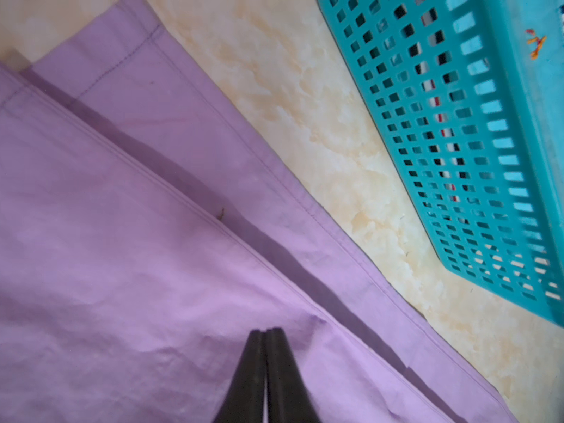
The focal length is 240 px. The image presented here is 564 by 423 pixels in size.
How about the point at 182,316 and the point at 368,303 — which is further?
the point at 368,303

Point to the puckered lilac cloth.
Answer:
(105, 256)

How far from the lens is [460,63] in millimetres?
127

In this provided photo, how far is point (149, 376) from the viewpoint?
0.12m

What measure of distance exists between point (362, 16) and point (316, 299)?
184mm

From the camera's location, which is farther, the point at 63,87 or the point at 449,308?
the point at 449,308

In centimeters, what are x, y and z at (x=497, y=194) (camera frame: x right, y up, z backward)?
(13.3, 1.0, -15.9)

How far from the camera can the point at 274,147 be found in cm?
16.5

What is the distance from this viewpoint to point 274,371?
0.07m

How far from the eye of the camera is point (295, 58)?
17.3 cm

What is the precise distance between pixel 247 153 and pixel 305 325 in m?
0.12

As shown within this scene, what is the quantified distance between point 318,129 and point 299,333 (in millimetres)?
142

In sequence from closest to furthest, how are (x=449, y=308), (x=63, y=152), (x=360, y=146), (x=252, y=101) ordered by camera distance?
(x=63, y=152) < (x=252, y=101) < (x=360, y=146) < (x=449, y=308)

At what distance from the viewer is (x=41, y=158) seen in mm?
101

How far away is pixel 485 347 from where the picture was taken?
0.32 meters

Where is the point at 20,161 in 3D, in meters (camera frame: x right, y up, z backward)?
(-0.118, 0.021, -0.098)

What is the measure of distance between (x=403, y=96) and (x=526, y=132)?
66mm

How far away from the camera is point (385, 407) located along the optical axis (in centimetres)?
22.0
